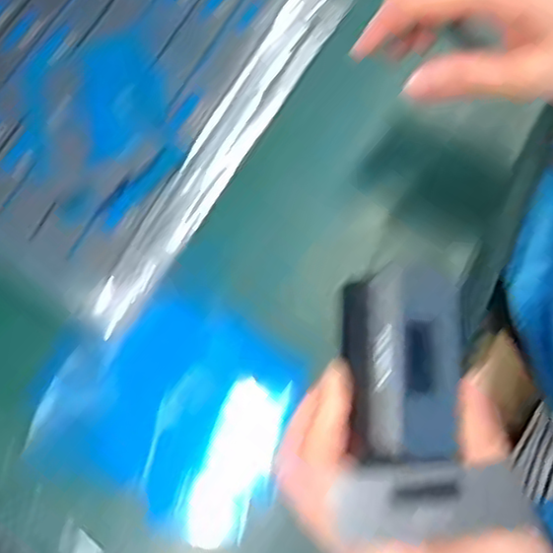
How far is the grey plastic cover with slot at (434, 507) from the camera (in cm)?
23.6
